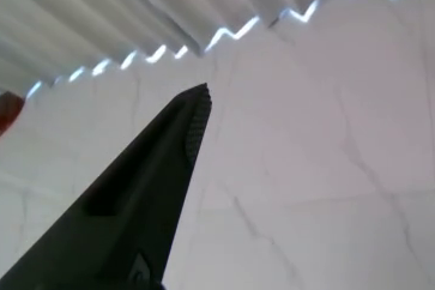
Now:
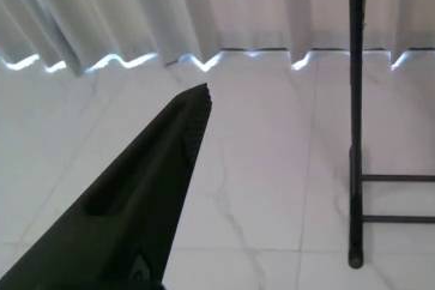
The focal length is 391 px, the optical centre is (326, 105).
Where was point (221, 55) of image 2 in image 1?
[317, 2]
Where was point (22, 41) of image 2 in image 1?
[149, 36]
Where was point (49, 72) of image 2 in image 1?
[178, 58]
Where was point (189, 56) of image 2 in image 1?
[288, 11]
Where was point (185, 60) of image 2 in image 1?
[285, 16]
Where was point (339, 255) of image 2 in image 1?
out of view
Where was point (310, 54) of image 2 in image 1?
out of view
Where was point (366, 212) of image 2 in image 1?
out of view
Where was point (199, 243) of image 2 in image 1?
[339, 193]
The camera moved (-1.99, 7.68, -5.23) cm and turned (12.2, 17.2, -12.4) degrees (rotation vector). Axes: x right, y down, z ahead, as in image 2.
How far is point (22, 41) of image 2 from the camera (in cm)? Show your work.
Match in image 1: (149, 36)
Lens distortion: too large to triangulate
Estimated depth ≈ 158.7 cm
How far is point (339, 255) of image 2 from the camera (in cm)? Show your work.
Match in image 1: out of view, so can't triangulate
Estimated depth ≈ 106.3 cm
